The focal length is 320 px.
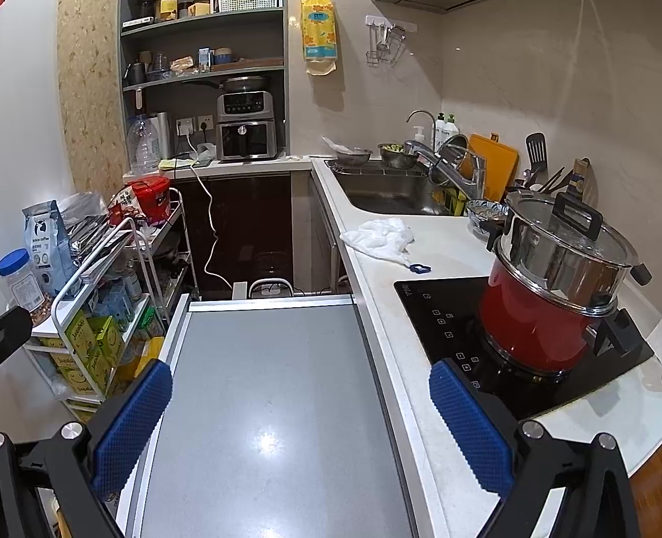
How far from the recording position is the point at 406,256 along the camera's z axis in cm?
60.1

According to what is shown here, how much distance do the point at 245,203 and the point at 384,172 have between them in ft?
2.180

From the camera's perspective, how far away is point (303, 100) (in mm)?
1226

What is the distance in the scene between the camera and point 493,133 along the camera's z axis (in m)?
0.962

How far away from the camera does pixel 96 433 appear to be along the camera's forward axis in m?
0.055

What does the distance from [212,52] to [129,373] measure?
1351 millimetres

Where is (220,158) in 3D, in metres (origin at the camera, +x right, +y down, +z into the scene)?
(-0.481, -0.492, 1.276)

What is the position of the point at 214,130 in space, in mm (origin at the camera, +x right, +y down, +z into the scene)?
(-582, -719, 1430)

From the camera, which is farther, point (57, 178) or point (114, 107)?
point (114, 107)

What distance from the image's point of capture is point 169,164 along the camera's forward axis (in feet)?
4.006

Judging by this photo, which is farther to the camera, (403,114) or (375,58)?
(403,114)

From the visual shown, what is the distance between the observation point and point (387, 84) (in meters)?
1.223

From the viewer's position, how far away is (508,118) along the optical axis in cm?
85.9

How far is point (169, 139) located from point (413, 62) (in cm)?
122.9

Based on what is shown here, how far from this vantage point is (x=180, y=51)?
115.0 centimetres

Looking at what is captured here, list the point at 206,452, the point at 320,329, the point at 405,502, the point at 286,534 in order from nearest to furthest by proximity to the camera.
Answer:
the point at 286,534, the point at 405,502, the point at 206,452, the point at 320,329

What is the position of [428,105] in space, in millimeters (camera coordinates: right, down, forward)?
(472, -763, 1290)

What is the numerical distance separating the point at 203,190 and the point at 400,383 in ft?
4.230

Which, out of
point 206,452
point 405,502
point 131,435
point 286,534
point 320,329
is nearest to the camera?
point 131,435

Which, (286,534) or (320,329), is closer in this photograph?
(286,534)

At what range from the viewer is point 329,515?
0.298m

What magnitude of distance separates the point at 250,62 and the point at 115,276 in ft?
3.408

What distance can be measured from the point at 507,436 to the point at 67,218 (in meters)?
0.926
